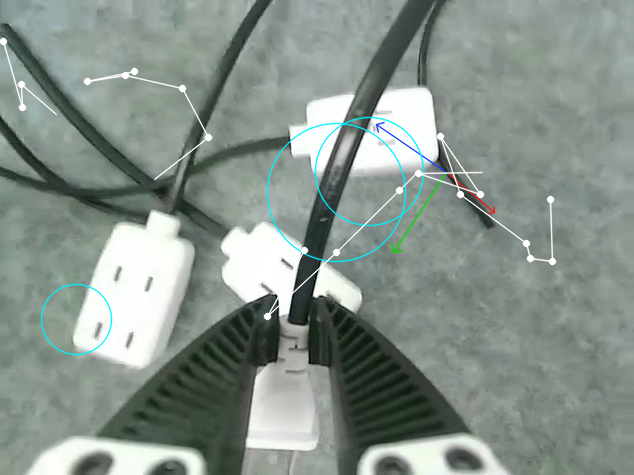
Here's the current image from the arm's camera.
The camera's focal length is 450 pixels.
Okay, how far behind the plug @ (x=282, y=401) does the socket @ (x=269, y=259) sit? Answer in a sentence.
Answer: The socket @ (x=269, y=259) is farther from the camera than the plug @ (x=282, y=401) by 38 millimeters.
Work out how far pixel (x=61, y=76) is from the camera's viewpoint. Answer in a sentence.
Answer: As far as I can tell, pixel (x=61, y=76) is 188 millimeters from the camera.
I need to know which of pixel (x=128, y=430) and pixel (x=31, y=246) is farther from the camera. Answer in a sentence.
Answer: Of pixel (x=128, y=430) and pixel (x=31, y=246), the camera is farther from pixel (x=31, y=246).
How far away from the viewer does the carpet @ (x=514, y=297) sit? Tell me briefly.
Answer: The carpet @ (x=514, y=297) lies at roughly 191 millimeters from the camera.
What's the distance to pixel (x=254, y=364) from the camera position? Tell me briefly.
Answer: Pixel (x=254, y=364) lies at roughly 107 millimeters from the camera.
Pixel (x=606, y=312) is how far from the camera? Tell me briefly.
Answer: From the lens, pixel (x=606, y=312) is about 192 millimeters away.
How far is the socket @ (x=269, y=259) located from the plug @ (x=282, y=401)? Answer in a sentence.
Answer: A string stretched from the socket @ (x=269, y=259) to the plug @ (x=282, y=401) would measure 55 millimeters.
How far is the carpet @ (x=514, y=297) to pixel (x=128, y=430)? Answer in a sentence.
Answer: The distance separating the carpet @ (x=514, y=297) and pixel (x=128, y=430) is roughly 161 millimeters.
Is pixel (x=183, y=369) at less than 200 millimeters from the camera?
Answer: Yes
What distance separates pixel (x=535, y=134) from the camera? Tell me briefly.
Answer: Pixel (x=535, y=134) lies at roughly 197 millimeters from the camera.
